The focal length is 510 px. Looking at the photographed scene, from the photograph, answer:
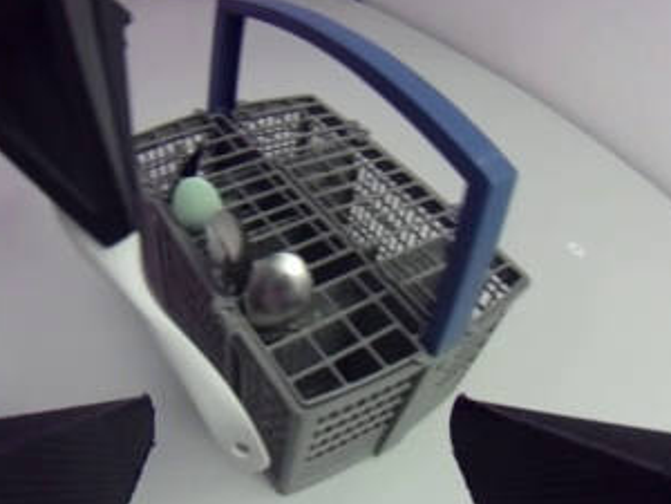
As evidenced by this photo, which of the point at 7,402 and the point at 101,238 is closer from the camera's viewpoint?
the point at 101,238

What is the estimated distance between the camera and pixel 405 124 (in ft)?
1.989

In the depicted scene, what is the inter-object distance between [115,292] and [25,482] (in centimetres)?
33.1

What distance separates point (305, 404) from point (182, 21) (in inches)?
31.25

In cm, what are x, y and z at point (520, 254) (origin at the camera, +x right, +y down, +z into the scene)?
(17.6, 0.1, 46.4)

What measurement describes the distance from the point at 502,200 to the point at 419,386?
0.343 feet

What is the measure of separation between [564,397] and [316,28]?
12.28 inches

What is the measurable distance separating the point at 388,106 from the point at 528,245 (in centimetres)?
26.9

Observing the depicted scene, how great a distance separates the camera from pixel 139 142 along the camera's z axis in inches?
11.94

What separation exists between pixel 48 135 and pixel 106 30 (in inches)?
1.58

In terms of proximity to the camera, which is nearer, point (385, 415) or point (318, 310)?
point (318, 310)

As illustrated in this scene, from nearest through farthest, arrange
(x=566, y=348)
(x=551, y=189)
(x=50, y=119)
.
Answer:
(x=50, y=119) < (x=566, y=348) < (x=551, y=189)

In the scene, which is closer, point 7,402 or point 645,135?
point 7,402

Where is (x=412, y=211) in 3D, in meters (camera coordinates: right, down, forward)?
(0.044, -0.023, 0.286)

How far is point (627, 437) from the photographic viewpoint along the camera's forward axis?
6.2cm

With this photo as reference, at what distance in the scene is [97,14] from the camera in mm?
126

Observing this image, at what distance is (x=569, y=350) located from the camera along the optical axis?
38.6 cm

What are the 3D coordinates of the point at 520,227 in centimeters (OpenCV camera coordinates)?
(18.7, -2.6, 49.4)

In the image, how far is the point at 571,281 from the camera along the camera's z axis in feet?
1.466

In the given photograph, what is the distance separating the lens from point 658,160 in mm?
617

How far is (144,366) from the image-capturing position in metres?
0.322

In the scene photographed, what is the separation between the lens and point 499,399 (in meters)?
0.344

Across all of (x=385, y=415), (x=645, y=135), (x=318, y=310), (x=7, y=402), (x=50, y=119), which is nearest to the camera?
(x=50, y=119)
